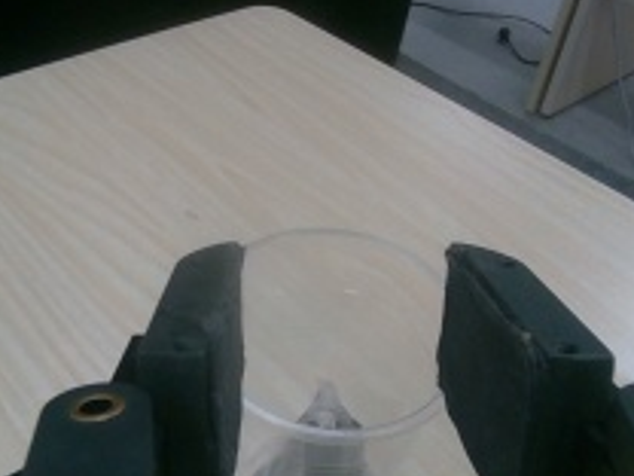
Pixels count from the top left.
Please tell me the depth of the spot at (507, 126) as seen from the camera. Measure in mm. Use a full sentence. Along the camera's viewing axis, the spot at (507, 126) is 1662 millimetres out.
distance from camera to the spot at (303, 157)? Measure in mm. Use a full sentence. The spot at (303, 157) lies at roughly 386 millimetres from the camera.
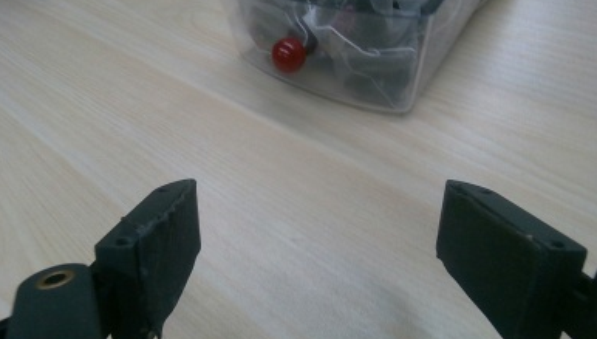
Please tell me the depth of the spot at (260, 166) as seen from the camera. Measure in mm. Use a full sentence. Along the camera's viewing axis, the spot at (260, 166) is 167 millimetres out.
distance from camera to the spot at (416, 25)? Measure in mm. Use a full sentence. The spot at (416, 25) lies at roughly 153 millimetres from the camera.
